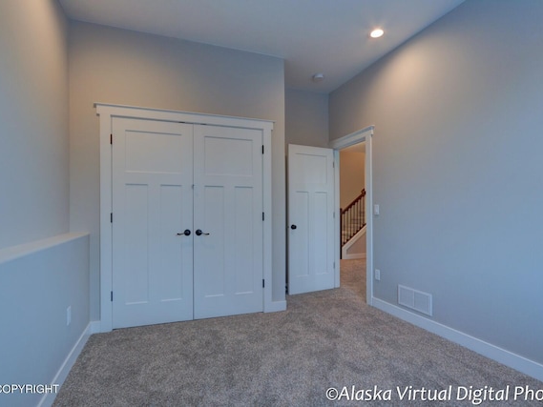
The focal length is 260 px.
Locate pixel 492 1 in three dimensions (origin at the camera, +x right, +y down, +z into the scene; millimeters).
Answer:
(1770, -1623, 2181)

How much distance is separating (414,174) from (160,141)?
8.81 feet

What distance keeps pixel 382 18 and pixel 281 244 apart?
253 centimetres

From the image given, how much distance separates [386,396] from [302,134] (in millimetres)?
3288

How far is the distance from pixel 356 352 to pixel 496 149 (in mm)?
1993

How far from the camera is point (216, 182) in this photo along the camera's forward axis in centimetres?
289

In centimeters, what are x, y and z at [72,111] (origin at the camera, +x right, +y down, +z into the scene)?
(-191, -88, 244)

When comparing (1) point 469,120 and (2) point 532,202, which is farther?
(1) point 469,120

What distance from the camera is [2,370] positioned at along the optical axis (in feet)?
3.63

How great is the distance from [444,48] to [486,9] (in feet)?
1.21

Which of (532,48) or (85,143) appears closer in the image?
(532,48)

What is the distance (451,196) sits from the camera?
248cm

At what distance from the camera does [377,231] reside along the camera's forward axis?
3282 mm

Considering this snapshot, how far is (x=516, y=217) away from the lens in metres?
2.04

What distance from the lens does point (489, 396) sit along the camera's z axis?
5.69ft

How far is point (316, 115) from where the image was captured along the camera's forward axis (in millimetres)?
4153

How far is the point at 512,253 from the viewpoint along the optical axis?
207cm

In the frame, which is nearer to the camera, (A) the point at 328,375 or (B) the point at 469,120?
(A) the point at 328,375

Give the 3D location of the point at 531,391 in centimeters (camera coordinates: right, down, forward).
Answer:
(170, 123, 179)

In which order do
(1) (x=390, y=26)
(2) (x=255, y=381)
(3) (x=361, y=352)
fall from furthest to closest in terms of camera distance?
(1) (x=390, y=26), (3) (x=361, y=352), (2) (x=255, y=381)

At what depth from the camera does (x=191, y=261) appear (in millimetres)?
2787

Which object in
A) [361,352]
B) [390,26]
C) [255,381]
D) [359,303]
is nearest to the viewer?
[255,381]

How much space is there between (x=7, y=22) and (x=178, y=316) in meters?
2.63
